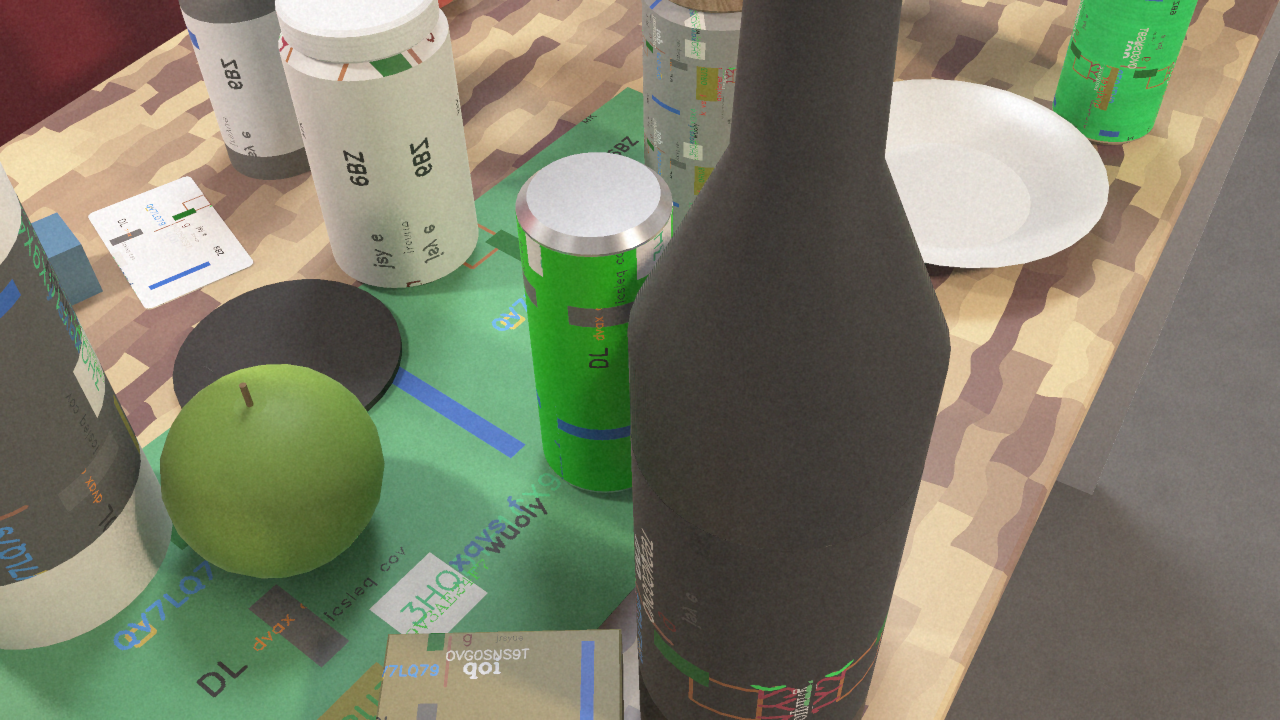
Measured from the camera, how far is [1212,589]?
133.0 cm

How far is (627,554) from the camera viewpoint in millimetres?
466

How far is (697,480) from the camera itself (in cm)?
27.9

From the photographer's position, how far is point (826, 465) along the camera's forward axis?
0.867 feet

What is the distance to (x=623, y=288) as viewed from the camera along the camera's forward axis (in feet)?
1.323

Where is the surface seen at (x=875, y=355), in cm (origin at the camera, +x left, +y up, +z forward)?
(-5.0, 0.1, 25.6)

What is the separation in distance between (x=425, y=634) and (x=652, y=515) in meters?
0.138

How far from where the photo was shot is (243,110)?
599 millimetres

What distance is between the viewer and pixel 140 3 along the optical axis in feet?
2.938

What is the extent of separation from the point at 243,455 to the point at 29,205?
0.294 m

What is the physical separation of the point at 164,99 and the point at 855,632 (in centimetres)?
53.0

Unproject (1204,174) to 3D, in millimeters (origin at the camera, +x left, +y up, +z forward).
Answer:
(-508, 167, 1091)

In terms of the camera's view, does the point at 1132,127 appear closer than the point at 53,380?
No

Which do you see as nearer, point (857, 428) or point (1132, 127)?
point (857, 428)

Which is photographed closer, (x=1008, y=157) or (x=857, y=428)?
(x=857, y=428)

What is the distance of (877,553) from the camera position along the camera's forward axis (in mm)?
302

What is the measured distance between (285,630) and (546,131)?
31.7 cm
